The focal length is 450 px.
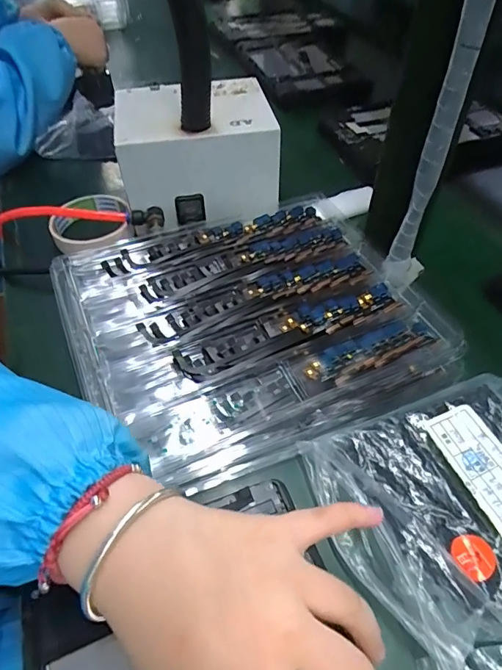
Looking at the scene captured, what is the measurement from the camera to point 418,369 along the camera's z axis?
34.9cm

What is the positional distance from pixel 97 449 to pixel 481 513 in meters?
0.233

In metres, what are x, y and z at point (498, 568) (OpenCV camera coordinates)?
(0.144, 0.135, 0.262)

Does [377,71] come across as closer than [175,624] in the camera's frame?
No

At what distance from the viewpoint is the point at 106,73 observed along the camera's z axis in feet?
2.460

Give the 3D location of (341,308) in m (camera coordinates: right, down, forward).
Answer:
(0.073, -0.021, 0.363)

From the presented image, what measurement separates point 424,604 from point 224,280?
0.262 metres

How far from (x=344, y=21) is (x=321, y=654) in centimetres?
105.8

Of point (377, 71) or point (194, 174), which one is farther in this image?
point (377, 71)

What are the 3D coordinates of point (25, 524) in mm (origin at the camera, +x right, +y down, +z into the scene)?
(-93, 79, 187)

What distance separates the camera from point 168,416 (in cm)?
30.6

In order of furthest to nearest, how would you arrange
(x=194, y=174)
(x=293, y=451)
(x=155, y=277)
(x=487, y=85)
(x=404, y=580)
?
(x=487, y=85) → (x=194, y=174) → (x=155, y=277) → (x=293, y=451) → (x=404, y=580)

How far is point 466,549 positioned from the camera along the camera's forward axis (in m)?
0.273

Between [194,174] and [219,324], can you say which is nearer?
[219,324]

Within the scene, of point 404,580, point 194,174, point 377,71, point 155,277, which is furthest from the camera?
point 377,71

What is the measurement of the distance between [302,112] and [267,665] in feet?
2.185

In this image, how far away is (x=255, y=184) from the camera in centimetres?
48.9

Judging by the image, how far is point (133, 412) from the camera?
0.310 metres

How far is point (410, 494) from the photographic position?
294 mm

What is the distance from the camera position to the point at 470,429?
0.308 meters

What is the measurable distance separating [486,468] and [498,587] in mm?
68

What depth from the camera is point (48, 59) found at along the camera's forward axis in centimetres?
61.3
